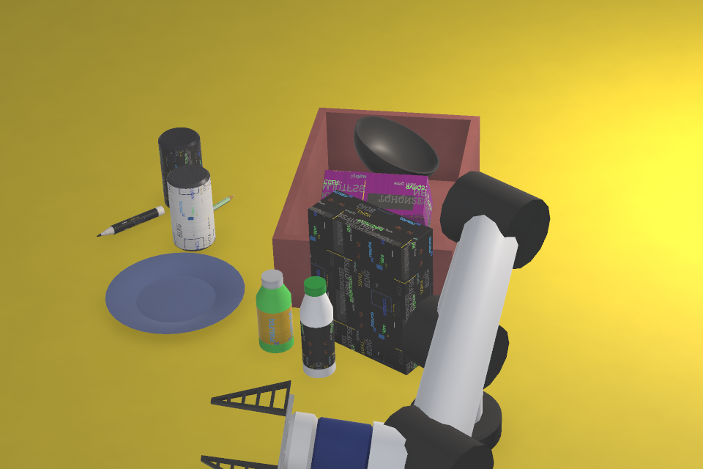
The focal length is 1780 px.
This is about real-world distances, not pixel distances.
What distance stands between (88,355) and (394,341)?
0.44 m

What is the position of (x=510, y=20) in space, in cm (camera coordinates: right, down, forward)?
(30.1, -40.5, 335.8)

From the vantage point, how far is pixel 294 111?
10.159ft

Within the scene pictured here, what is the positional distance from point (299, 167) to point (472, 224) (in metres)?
0.57

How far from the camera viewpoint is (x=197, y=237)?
2729mm

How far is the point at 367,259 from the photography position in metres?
2.41

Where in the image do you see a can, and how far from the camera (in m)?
(191, 207), 2.698 m

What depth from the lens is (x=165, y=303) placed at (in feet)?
8.62

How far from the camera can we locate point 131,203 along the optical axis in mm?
2867

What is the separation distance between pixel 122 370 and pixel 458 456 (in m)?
0.74

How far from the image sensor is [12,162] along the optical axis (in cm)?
298.6

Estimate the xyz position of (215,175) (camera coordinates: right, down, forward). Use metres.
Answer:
(-0.224, -0.097, 2.930)

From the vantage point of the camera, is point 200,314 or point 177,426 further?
point 200,314

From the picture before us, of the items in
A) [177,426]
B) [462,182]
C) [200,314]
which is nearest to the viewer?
[462,182]

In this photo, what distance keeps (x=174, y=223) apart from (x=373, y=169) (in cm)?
31.7

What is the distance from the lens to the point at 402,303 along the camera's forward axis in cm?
240.9

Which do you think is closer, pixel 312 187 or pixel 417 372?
pixel 417 372

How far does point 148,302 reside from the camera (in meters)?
2.63

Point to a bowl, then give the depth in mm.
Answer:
(393, 148), 2804 mm
